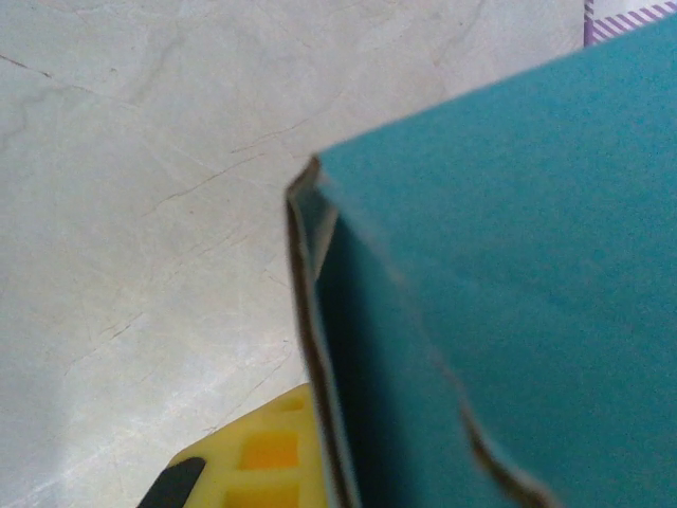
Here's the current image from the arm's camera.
[request] How far from the camera would you say the spot at pixel column 110, row 158 is? Tell me briefly.
[reply] About 177 millimeters from the camera.
[request] In terms of distance to the camera, which is greater: the spot at pixel column 18, row 404 or the spot at pixel column 269, row 55? Tell me briefly.
[reply] Probably the spot at pixel column 269, row 55.
[request] What is the depth separation between the spot at pixel column 244, row 282 and the spot at pixel column 561, row 19, the farther of the two? Tell me briefly.
[reply] by 230 millimeters
[request] How far off is the spot at pixel column 289, row 359 from whoever took this picture? Tell me briefly.
[reply] 260 millimeters from the camera.
[request] Check whether the distance from the camera to the spot at pixel column 274, row 391 exceeds 550 millimeters. Write 1 for yes and 0 for no.
[reply] 0
[request] what's the real distance the spot at pixel column 18, row 404 to the spot at pixel column 289, row 359
Tell me briefly.
[reply] My estimate is 137 millimeters.
